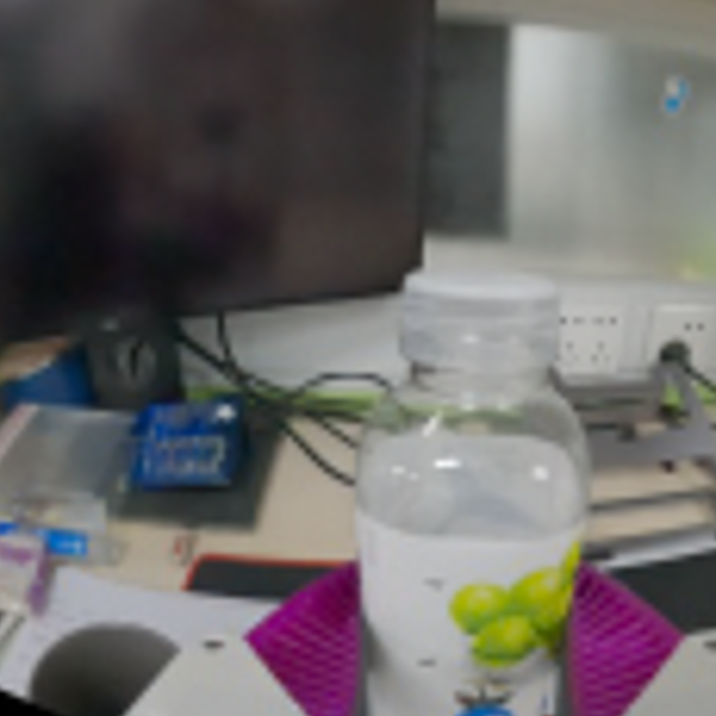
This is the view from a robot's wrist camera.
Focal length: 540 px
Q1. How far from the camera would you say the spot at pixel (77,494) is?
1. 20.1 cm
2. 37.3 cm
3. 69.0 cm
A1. 2. 37.3 cm

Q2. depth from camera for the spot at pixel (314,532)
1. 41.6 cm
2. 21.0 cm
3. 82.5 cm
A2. 1. 41.6 cm

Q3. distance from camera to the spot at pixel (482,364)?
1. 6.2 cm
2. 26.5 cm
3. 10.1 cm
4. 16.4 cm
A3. 3. 10.1 cm

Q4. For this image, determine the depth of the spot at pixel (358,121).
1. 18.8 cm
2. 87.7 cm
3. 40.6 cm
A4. 3. 40.6 cm

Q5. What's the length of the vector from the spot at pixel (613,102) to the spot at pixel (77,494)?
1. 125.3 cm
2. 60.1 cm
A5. 2. 60.1 cm

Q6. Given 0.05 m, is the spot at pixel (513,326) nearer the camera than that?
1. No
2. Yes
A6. 1. No

